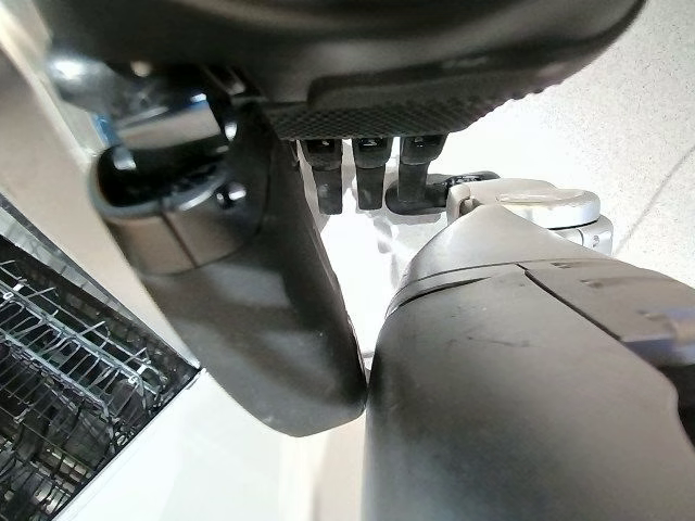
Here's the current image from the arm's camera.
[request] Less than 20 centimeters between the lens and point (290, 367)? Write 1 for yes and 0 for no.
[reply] 1
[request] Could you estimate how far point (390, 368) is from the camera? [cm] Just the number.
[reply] 7.0
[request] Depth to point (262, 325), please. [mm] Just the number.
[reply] 63
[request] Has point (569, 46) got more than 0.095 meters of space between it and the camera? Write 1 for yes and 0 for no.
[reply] 0
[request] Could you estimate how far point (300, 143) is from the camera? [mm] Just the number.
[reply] 122
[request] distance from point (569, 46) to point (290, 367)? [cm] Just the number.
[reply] 7.5
